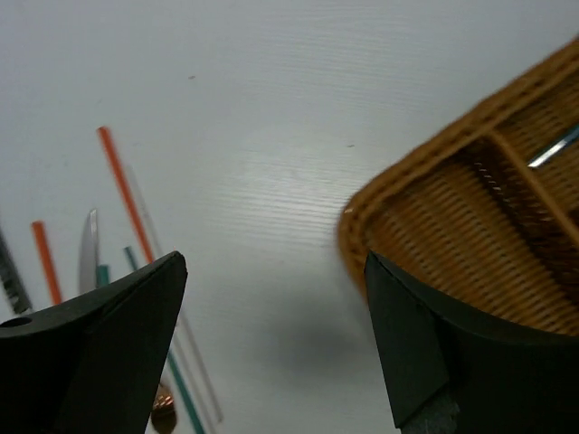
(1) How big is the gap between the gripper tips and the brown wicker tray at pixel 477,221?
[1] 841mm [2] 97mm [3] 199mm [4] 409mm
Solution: 3
